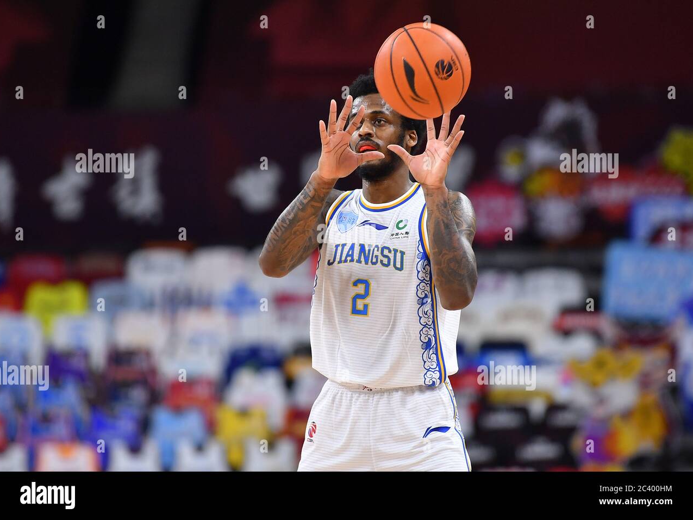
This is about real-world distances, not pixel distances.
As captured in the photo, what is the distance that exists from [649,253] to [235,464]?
3501mm

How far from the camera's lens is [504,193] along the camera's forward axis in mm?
6977

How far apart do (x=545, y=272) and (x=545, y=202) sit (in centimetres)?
54

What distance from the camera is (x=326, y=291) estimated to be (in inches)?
140

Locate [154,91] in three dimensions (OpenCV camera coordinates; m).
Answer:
(-1.51, -1.32, 7.16)

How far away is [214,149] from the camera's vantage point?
708 cm

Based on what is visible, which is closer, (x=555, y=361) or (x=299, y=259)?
(x=299, y=259)

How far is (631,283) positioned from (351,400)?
407cm

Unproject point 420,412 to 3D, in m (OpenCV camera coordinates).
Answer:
(0.28, 0.57, 3.38)

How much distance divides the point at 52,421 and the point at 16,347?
25.4 inches

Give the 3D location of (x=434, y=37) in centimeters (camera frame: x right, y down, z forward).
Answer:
(35, -89, 365)

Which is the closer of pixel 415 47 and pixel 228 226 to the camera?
pixel 415 47

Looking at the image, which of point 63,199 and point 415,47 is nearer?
point 415,47

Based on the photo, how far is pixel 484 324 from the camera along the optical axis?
694cm

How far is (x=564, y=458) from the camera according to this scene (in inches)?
265

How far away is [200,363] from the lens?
272 inches

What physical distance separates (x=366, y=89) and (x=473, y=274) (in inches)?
37.3

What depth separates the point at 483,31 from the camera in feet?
23.4

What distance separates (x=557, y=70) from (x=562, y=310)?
6.12ft

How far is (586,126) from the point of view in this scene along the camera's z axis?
23.0ft

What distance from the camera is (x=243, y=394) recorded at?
684 centimetres
